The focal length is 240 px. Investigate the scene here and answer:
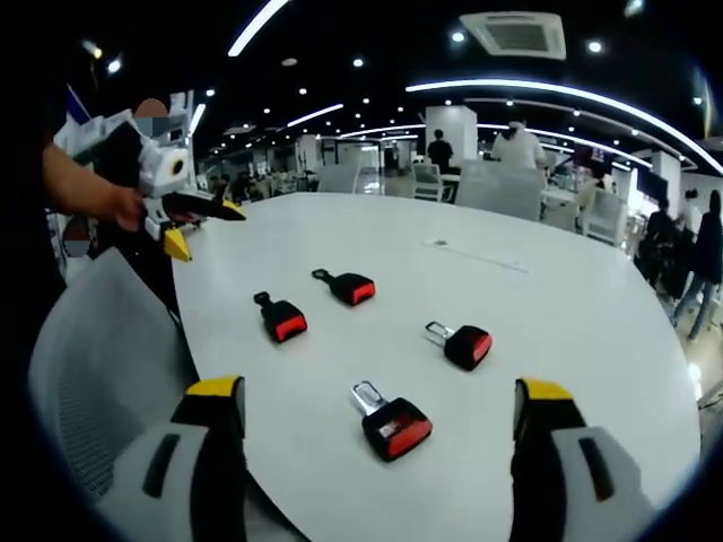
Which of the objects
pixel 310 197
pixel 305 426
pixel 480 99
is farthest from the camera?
pixel 480 99

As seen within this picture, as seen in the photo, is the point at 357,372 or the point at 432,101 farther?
the point at 432,101

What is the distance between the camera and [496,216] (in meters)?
0.95

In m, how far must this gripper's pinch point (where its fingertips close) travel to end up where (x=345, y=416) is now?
0.11

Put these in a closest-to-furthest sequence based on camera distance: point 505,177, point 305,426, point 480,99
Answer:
1. point 305,426
2. point 505,177
3. point 480,99

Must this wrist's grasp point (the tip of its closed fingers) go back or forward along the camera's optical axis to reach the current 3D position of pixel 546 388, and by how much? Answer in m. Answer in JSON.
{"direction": "back", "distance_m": 0.048}

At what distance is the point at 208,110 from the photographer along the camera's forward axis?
3259 millimetres

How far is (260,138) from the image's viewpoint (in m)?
5.48

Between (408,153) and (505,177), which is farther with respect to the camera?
(408,153)

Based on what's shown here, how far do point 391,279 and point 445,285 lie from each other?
0.337 ft

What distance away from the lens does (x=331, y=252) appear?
0.59 meters

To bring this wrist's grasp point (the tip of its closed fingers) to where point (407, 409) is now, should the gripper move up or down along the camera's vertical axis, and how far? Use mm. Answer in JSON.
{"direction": "down", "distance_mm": 54}

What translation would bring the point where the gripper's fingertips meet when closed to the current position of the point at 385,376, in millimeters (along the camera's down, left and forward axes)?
(50, -14, 125)

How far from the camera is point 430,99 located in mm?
4317

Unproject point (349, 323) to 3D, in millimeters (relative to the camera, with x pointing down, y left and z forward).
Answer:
(67, 29, 339)

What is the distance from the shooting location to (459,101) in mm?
4105

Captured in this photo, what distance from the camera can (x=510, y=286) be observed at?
0.41 m

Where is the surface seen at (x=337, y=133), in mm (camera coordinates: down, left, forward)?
(-4129, 946, 5942)

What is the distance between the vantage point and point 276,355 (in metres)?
0.28

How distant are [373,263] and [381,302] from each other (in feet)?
0.50

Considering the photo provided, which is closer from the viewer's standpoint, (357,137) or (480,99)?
(480,99)

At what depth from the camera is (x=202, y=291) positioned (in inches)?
17.07

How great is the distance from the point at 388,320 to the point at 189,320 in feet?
1.18

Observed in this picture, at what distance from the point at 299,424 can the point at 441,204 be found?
114.7 centimetres

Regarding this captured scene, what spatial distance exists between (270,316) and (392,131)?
681.0cm

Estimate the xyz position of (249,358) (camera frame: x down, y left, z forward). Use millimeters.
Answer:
(108, 160, 273)

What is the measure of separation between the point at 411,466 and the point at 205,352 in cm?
30.6
